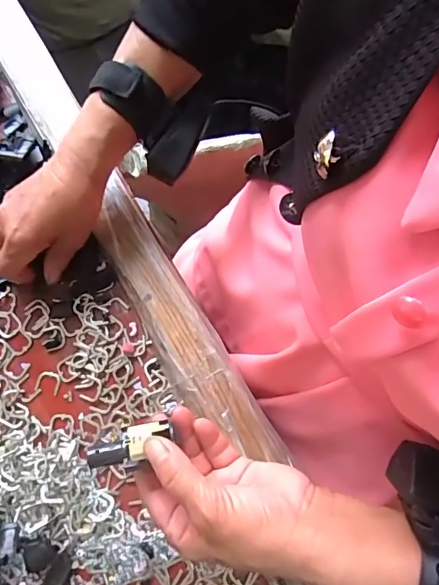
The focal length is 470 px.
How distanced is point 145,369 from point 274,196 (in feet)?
0.562

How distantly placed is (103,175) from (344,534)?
28.0cm

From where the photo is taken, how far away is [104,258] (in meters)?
0.400

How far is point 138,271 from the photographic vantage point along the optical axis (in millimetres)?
382

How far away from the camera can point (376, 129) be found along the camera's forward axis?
0.184 metres

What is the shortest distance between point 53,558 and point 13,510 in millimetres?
45

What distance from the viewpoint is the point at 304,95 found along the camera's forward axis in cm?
25.9

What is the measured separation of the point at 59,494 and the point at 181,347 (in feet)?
0.459

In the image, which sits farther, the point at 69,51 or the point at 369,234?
the point at 69,51

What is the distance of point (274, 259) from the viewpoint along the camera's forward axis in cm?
33.8

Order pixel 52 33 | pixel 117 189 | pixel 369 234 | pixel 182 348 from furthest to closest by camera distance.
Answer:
pixel 52 33
pixel 117 189
pixel 182 348
pixel 369 234

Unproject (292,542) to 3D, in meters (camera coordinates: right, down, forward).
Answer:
(0.037, 0.128, 0.239)

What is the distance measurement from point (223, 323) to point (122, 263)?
0.129m

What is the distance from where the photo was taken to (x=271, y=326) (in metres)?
0.342

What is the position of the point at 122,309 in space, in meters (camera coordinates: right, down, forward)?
(-0.081, 0.015, 0.391)

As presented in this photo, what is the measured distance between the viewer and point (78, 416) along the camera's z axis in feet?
1.206

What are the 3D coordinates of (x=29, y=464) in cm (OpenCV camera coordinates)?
(-14.4, 13.0, 35.4)

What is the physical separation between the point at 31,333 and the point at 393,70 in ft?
1.068

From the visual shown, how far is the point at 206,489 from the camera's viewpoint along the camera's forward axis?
0.821 feet

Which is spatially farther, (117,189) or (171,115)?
(117,189)

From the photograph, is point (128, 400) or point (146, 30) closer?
point (146, 30)

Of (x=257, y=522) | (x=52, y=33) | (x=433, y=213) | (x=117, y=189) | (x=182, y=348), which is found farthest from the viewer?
(x=52, y=33)

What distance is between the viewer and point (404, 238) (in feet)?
0.616
